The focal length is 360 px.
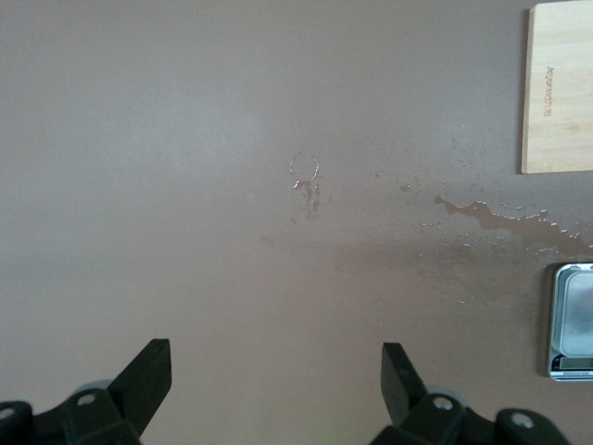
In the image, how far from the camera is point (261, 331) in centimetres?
62.6

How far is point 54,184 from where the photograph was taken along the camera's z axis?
594mm

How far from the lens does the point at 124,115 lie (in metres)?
0.57

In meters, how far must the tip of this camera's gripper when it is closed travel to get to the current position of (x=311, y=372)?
0.51

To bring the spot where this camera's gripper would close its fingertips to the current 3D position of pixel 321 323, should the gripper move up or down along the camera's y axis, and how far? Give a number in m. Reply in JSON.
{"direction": "down", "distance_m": 0.104}

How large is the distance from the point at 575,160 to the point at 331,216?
385 mm

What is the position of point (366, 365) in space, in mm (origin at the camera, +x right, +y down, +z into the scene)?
(118, 245, 630)

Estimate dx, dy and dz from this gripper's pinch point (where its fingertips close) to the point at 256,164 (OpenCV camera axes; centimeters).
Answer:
(-5.9, -16.1, 41.2)

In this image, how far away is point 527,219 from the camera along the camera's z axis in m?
0.57

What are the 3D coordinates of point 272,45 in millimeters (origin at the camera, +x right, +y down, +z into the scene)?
(-40, -275, 543)

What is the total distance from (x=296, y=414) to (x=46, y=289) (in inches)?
19.64

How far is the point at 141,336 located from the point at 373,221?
1.495ft

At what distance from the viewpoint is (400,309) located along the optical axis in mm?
610

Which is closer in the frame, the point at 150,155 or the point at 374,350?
the point at 150,155

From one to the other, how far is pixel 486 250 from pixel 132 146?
60.3cm

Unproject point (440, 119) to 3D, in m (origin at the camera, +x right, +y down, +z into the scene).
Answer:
(0.218, -0.166, 0.553)

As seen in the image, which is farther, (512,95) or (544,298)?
(544,298)

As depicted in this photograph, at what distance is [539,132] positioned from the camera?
1.786 feet

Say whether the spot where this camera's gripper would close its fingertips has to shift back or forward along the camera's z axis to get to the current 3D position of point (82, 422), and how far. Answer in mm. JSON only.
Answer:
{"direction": "back", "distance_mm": 70}

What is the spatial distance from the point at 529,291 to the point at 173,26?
28.03 inches

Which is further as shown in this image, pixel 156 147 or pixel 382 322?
pixel 382 322

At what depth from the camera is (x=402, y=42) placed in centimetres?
53.6

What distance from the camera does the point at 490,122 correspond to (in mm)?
551

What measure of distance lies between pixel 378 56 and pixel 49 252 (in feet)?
2.08

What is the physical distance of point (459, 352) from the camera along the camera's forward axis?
2.033 feet
